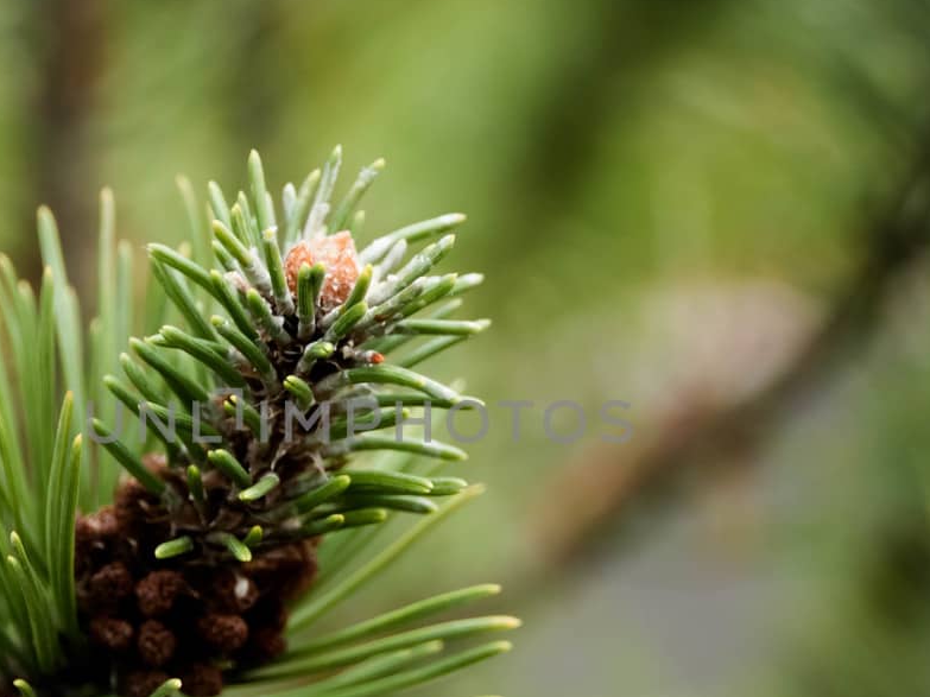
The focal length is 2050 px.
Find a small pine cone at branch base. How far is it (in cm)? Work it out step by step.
Location: (177, 603)
Opposite edges: (76, 589), (288, 621)
Size in the image = √((288 − 76)² + (621 − 589)²) = 214 px
True size ≈ 2.1 cm
Depth = focal length × true size / size in the image = 2050 × 2.1 / 214 = 20.1 cm
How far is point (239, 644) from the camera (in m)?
0.20
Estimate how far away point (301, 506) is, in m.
0.19
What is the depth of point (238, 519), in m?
0.20
